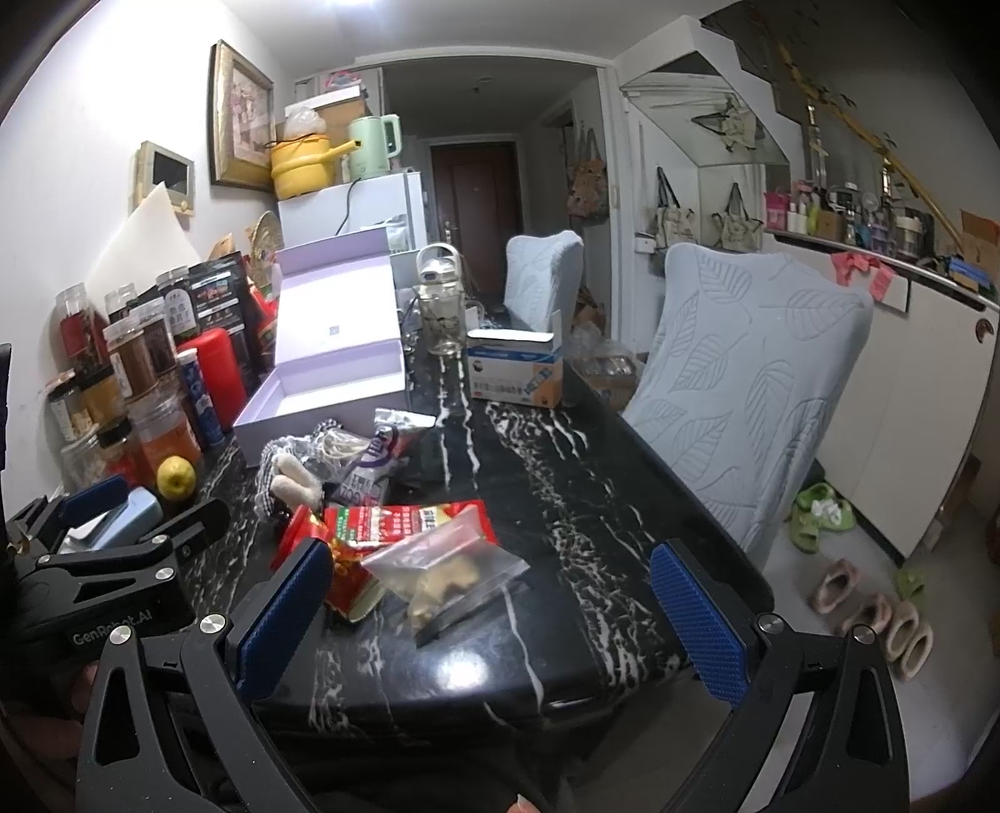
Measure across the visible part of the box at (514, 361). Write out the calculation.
Actual size ≈ 12.3 cm
Opposite edges: (467, 363), (562, 359)
Size in the image = √((562 − 467)² + (363 − 359)²) = 95 px
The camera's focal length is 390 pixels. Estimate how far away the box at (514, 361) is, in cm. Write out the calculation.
Depth = focal length × actual size ÷ size in the image = 390 × 12.3 ÷ 95 = 50.5 cm
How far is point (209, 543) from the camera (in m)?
0.12
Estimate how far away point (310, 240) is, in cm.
110.1
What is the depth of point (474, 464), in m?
0.39
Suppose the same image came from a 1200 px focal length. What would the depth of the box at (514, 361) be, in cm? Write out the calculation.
Depth = focal length × actual size ÷ size in the image = 1200 × 12.3 ÷ 95 = 155.4 cm
